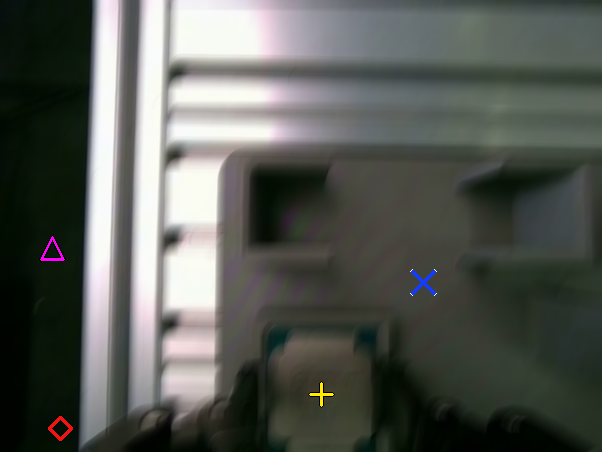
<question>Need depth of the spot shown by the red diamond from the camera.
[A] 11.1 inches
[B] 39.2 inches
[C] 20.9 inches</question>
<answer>B</answer>
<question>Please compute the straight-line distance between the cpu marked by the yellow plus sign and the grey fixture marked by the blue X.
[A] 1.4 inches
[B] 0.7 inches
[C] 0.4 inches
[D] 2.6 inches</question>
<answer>D</answer>
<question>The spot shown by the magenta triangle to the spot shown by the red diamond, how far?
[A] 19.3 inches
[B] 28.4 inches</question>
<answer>A</answer>
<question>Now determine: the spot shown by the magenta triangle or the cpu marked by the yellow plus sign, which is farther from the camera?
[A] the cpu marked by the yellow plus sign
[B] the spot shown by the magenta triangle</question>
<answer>B</answer>
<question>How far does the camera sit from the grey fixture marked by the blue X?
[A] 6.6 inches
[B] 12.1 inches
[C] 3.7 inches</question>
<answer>A</answer>
